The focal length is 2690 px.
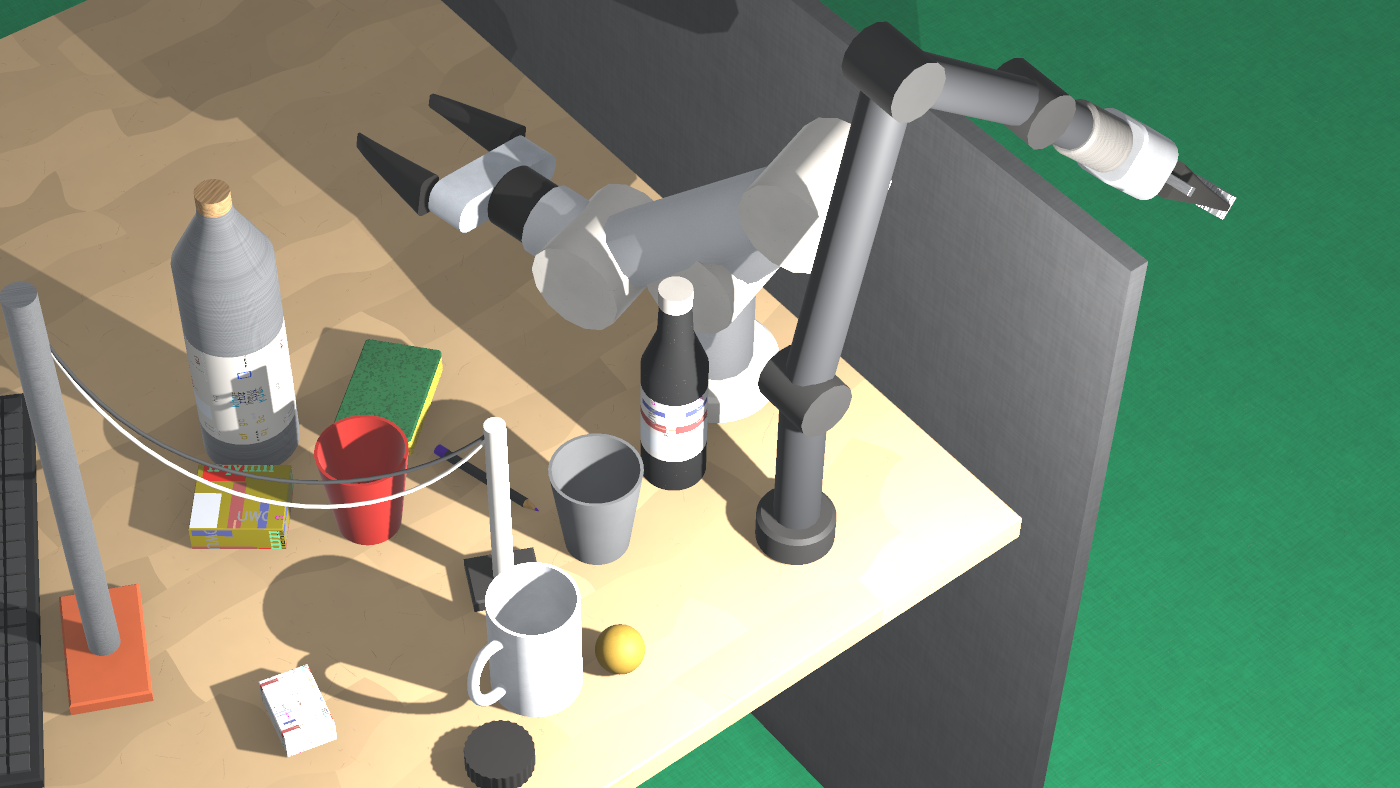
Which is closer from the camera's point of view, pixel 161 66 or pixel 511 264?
pixel 511 264

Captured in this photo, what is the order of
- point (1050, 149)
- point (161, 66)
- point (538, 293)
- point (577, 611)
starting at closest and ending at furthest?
point (577, 611) → point (538, 293) → point (161, 66) → point (1050, 149)

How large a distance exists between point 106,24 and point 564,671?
1.018 metres

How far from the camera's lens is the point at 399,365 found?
249.6cm

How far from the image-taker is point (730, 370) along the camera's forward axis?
2.473 m

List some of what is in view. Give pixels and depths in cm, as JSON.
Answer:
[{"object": "pencil", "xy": [482, 477], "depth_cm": 242.9}, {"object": "sponge", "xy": [393, 385], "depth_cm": 247.9}]

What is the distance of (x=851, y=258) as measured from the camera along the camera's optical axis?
84.21 inches

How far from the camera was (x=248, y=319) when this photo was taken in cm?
229.8

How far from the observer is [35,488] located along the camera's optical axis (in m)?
2.410

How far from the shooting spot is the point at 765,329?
2.522 m

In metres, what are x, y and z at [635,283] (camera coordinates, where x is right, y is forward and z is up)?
(-0.058, 2.400, 0.099)

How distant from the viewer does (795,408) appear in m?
2.228

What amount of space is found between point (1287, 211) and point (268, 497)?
2.010 m

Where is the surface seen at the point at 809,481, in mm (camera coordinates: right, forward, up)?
(94, 2314, -75)

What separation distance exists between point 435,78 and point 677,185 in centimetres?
27.6

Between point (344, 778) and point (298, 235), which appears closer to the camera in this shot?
point (344, 778)

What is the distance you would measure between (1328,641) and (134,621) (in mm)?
1689

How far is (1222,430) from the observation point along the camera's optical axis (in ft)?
11.933
